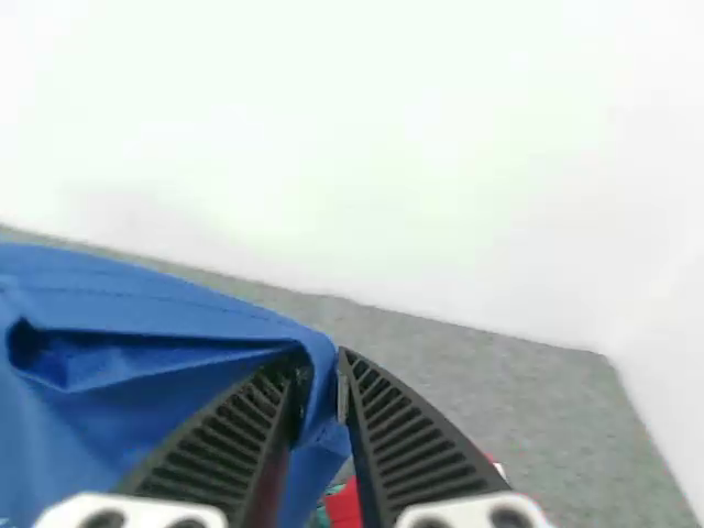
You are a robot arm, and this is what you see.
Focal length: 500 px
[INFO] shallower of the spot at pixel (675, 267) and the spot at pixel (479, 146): The spot at pixel (479, 146)
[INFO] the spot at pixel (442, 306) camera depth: 67.5 cm
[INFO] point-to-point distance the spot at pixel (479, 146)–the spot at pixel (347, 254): 20.2 cm
